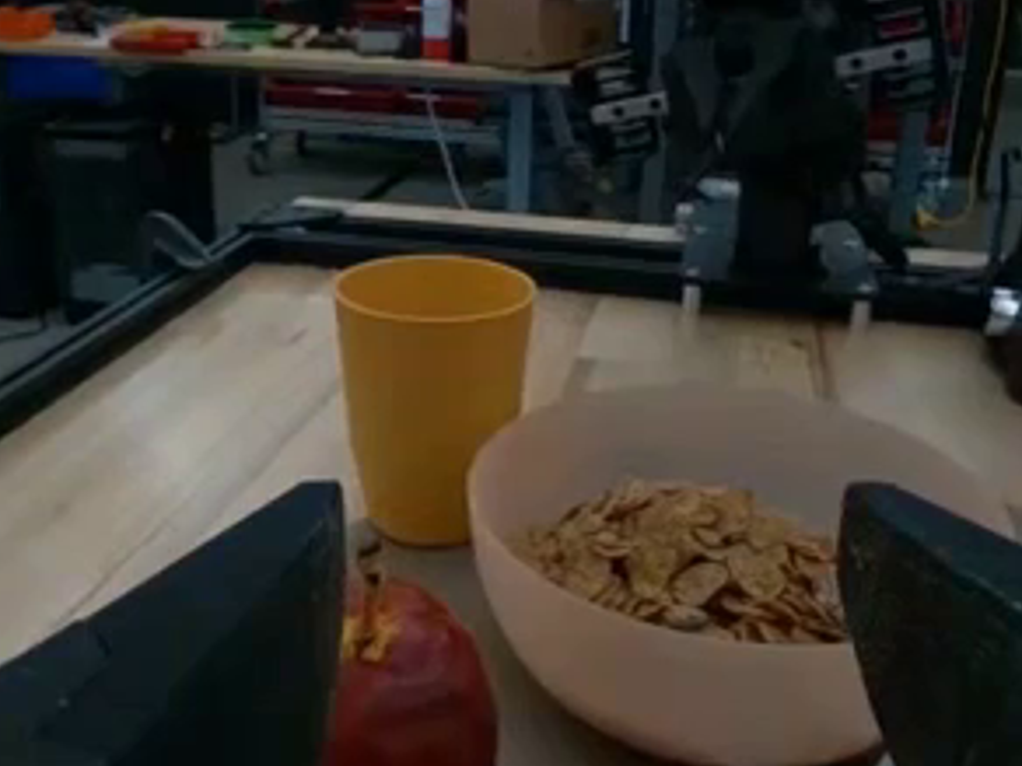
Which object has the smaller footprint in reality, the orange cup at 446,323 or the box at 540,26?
The orange cup.
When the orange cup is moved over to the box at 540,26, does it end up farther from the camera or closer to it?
Farther.
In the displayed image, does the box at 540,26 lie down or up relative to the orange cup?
Up.
